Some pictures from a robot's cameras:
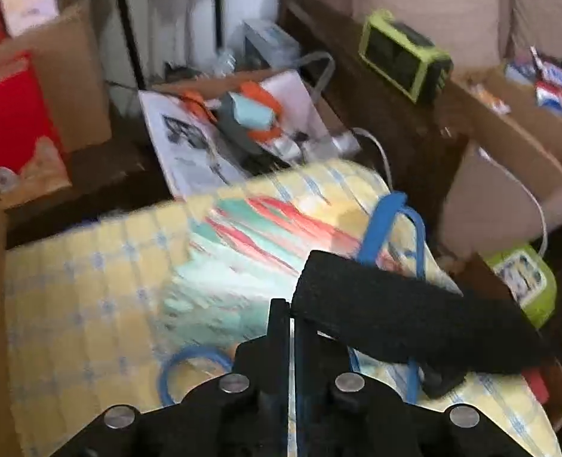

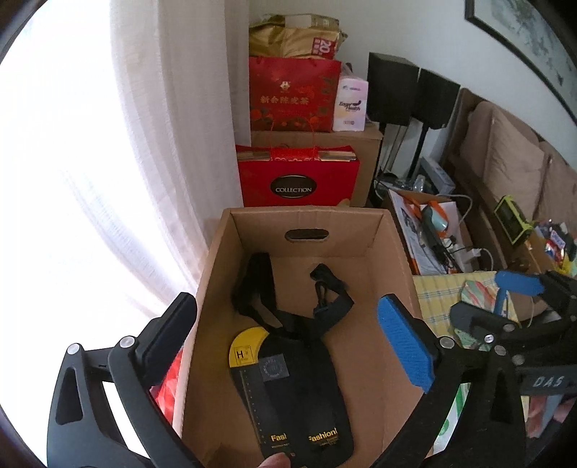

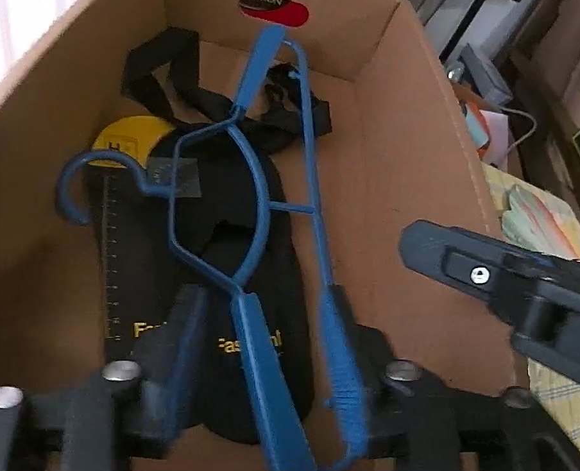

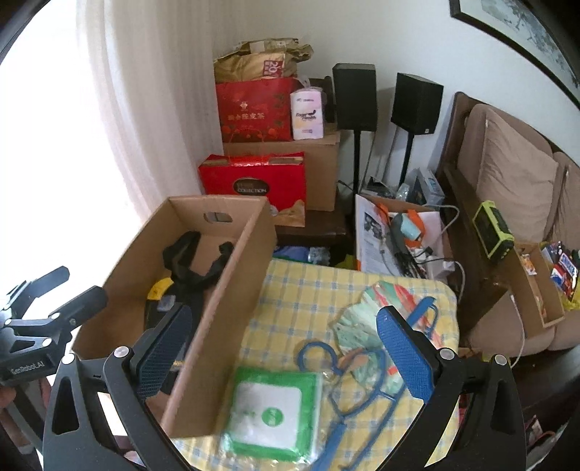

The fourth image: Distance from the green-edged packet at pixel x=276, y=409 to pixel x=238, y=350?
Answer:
~0.112 metres
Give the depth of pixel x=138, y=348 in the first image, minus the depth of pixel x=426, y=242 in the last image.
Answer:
-0.427 metres
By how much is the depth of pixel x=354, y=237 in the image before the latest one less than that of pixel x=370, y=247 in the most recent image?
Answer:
0.345 metres
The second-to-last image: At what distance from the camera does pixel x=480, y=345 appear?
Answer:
~0.157 metres
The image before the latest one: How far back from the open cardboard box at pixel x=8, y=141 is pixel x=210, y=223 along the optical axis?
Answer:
~0.106 metres
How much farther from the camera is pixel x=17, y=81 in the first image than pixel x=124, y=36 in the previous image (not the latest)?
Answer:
0.150 metres
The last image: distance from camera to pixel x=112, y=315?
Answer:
~0.299 metres
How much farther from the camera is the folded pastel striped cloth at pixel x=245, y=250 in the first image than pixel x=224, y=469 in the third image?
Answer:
0.115 metres
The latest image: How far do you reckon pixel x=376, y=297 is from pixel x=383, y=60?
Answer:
~0.917 metres
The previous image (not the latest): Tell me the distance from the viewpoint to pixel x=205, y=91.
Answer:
~0.286 metres
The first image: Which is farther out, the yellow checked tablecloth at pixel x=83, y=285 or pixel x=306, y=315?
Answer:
The yellow checked tablecloth at pixel x=83, y=285
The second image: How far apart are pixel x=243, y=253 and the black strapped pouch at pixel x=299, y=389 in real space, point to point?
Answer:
~0.229 metres
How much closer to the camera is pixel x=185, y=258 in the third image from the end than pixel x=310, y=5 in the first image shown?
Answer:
0.555 metres
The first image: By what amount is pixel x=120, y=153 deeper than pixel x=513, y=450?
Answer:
~0.591 metres
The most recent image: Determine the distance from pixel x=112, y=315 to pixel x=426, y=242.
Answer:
~0.898 metres
